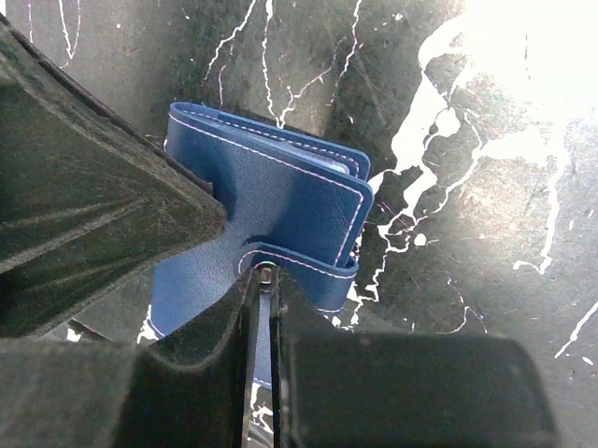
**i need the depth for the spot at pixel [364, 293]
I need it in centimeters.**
Around 16.8cm.

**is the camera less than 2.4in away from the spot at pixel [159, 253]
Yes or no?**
no

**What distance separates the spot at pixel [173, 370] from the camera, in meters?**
The camera is 0.042m from the spot at pixel [173, 370].

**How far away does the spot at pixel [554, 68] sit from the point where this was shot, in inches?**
The camera is 4.7in from the spot at pixel [554, 68].

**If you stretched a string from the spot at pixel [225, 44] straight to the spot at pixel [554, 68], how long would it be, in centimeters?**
I get 10.3cm.

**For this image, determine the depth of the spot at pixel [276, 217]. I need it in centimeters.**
I'd estimate 14.4cm.

